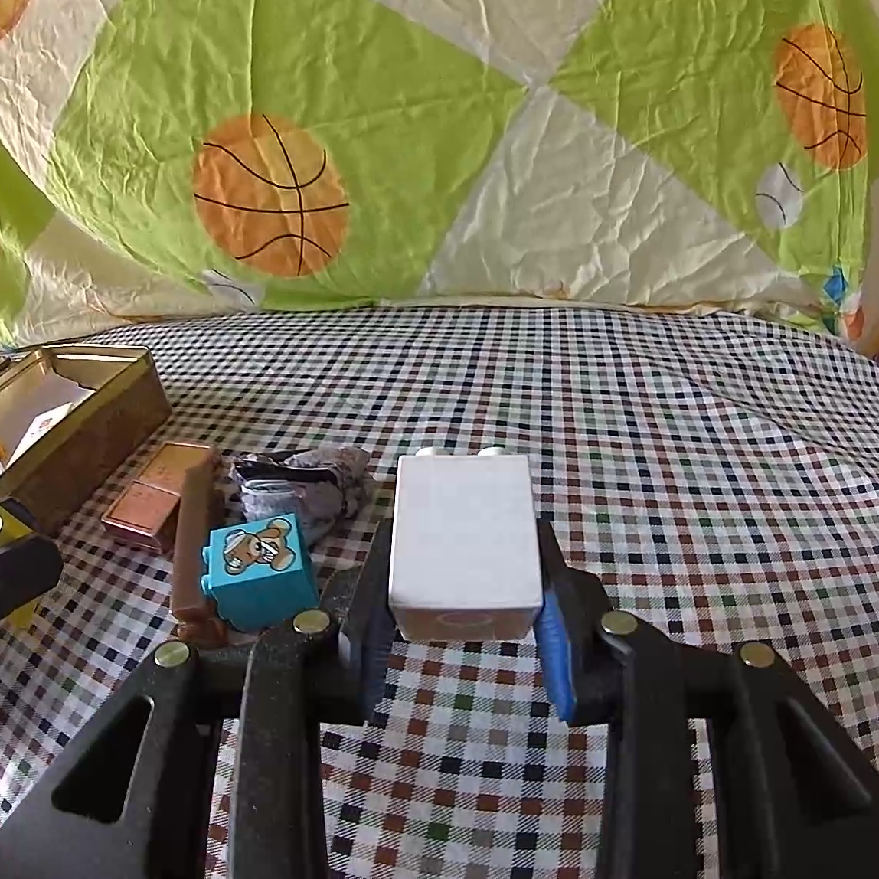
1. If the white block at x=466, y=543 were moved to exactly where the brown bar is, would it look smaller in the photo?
Yes
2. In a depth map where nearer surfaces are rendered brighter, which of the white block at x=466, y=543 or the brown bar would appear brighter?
The white block
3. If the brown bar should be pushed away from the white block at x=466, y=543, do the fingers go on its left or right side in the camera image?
Right
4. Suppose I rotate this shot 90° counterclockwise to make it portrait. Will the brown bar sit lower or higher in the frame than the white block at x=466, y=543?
Lower
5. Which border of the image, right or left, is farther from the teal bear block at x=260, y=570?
Right
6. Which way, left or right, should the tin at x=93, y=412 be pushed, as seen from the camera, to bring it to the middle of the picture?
Right
